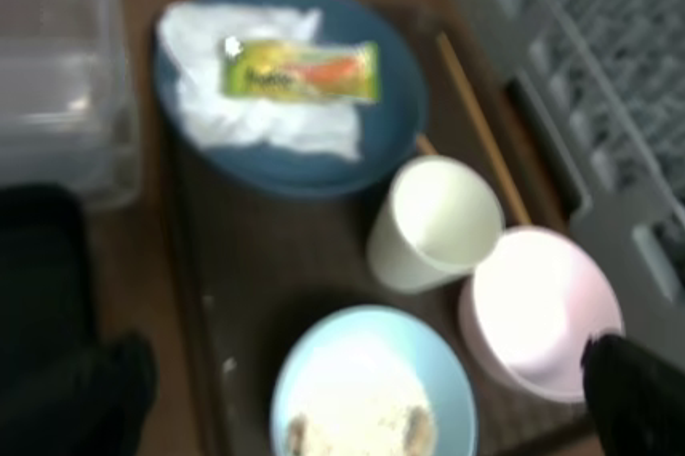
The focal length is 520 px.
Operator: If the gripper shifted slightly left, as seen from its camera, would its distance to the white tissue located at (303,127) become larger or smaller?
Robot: smaller
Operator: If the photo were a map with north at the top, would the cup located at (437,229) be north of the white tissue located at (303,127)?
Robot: no
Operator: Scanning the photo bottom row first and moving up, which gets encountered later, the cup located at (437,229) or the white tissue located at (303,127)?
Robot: the white tissue
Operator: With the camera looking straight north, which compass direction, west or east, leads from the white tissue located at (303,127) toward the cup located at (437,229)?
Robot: east
